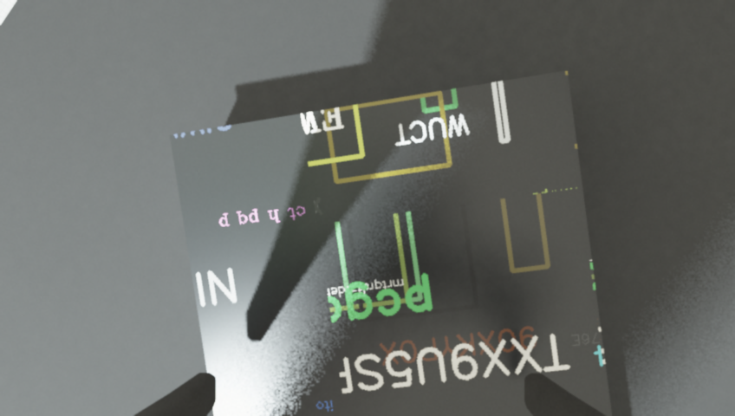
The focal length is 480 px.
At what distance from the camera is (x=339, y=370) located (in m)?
0.147

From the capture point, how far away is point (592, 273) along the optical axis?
0.140m

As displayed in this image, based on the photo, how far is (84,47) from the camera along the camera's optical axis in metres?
0.180

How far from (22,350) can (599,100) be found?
0.235 meters

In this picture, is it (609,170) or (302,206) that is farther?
(609,170)

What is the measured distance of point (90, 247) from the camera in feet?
0.602

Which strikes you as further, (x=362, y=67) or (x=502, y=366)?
(x=362, y=67)

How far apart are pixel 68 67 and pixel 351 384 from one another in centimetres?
15.6

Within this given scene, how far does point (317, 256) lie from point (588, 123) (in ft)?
0.340

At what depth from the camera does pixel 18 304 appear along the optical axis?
18.7 cm

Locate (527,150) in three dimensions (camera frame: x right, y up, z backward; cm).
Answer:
(4.6, 1.7, -13.9)

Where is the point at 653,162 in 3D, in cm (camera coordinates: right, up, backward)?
(9.8, 1.6, -16.4)

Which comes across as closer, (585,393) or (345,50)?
(585,393)

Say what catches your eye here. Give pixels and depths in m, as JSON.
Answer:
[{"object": "book", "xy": [395, 256], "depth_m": 0.144}]

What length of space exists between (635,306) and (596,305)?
3.8 centimetres

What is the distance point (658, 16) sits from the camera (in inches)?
6.38

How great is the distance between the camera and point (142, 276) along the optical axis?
0.182 metres

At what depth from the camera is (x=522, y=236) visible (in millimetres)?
140
